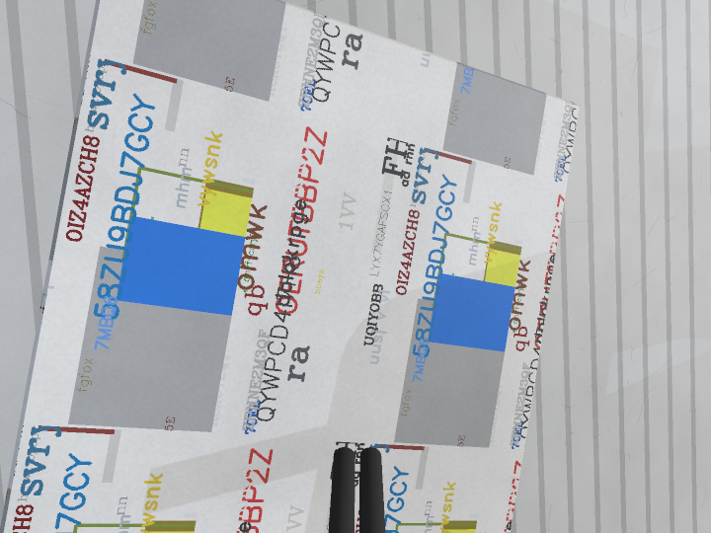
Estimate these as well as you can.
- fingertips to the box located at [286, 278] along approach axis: 14mm
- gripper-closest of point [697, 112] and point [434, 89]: point [434, 89]
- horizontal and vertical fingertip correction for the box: left 16mm and up 40mm
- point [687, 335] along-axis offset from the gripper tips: 157mm
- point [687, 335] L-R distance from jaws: right 163mm
